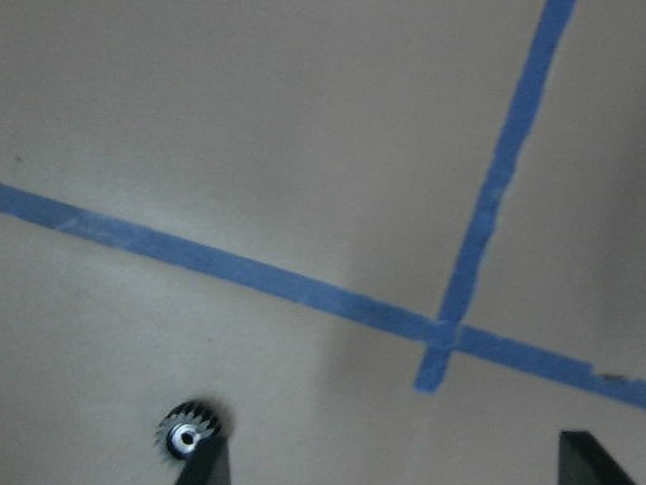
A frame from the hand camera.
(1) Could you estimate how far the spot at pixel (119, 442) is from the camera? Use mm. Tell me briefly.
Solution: Looking through the camera, the spot at pixel (119, 442) is about 217mm away.
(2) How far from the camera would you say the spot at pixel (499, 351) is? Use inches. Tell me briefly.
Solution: Looking through the camera, the spot at pixel (499, 351) is about 8.2in away.
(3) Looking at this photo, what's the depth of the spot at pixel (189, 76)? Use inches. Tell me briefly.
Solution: The spot at pixel (189, 76) has a depth from the camera of 8.1in.
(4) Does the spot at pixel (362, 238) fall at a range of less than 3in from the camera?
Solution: No
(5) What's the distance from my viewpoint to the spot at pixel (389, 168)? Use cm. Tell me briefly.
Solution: The spot at pixel (389, 168) sits 20.6cm from the camera.
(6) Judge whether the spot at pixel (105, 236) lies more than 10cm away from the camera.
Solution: Yes
